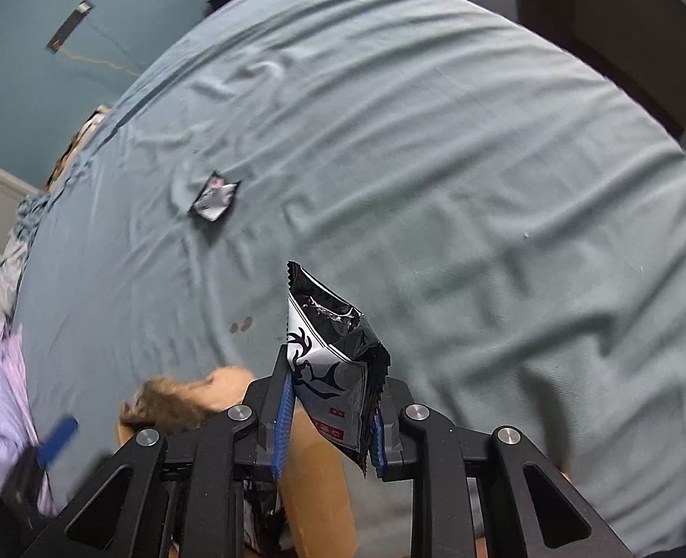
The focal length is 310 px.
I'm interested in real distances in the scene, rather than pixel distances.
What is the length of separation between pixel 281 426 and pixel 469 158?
0.750 feet

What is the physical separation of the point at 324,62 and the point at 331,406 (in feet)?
1.241

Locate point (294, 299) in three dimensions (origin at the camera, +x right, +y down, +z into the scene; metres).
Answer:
(-0.017, 0.007, 0.109)

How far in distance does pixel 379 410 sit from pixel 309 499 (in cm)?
10.7

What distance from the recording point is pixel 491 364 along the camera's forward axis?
0.177 meters

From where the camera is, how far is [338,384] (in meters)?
0.092

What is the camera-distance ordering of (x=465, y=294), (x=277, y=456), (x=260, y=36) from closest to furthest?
1. (x=277, y=456)
2. (x=465, y=294)
3. (x=260, y=36)

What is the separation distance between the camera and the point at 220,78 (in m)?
0.400

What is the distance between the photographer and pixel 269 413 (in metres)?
0.076

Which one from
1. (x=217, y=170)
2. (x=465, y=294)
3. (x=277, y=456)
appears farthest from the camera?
(x=217, y=170)

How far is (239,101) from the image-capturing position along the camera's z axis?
353 millimetres

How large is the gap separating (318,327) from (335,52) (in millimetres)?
369

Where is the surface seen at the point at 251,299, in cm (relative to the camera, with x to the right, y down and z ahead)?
(-7.9, 1.8, 26.2)

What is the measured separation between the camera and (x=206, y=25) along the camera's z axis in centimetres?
57.1

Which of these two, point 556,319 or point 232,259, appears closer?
point 556,319

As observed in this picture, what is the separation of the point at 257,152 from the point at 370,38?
0.211 m

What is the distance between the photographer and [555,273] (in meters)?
0.172

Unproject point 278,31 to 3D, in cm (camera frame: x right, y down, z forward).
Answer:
(-10.3, -41.6, 38.8)

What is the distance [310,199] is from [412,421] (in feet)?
0.730

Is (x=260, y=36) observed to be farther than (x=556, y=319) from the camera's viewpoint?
Yes

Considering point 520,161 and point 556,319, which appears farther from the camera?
point 520,161

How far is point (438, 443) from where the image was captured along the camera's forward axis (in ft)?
0.213

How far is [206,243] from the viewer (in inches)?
11.72
